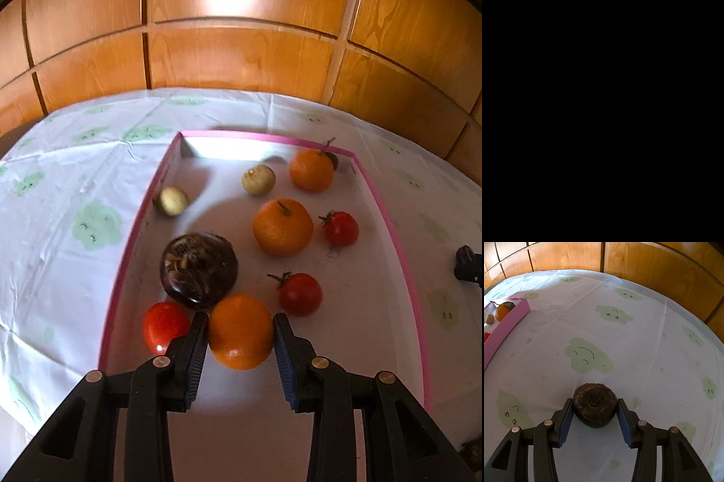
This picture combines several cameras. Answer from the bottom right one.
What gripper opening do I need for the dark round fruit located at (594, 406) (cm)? 4.5 centimetres
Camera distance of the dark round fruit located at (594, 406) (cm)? 10.2 centimetres
